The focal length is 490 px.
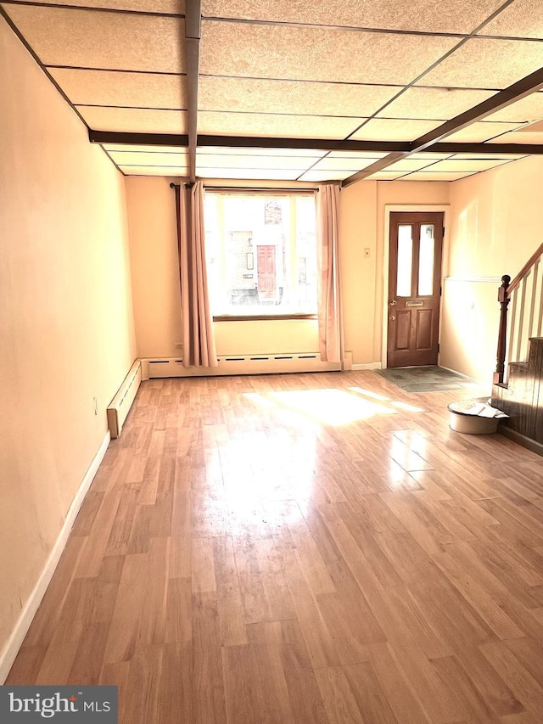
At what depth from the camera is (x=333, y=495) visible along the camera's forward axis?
330 cm

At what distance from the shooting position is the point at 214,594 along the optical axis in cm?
230

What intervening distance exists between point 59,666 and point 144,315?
5.10 metres

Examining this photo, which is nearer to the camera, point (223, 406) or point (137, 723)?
point (137, 723)

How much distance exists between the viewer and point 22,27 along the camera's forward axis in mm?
2262

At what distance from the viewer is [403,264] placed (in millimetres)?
6945

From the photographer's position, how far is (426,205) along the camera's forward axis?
6805 millimetres

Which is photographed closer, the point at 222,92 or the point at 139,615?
the point at 139,615

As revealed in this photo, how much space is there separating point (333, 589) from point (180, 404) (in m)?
3.50

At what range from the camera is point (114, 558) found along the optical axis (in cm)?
260

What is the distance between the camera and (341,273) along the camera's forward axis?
6.77 m

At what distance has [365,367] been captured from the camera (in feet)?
23.4

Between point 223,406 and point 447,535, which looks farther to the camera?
point 223,406

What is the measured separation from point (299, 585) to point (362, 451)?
185cm

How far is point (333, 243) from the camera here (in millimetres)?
6586

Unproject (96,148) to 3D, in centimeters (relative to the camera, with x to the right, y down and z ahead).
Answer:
(-158, -193, 440)

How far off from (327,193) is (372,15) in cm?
437

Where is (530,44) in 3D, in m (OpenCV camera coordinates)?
(1.34, -1.64, 2.52)

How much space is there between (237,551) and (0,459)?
1321mm

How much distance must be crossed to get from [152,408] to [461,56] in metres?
4.18

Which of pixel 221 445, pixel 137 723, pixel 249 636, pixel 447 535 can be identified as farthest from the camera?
pixel 221 445

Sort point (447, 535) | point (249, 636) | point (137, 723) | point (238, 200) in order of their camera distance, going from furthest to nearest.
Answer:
point (238, 200)
point (447, 535)
point (249, 636)
point (137, 723)

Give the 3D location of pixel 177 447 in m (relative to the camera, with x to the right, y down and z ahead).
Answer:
(-0.81, 0.74, 4.21)
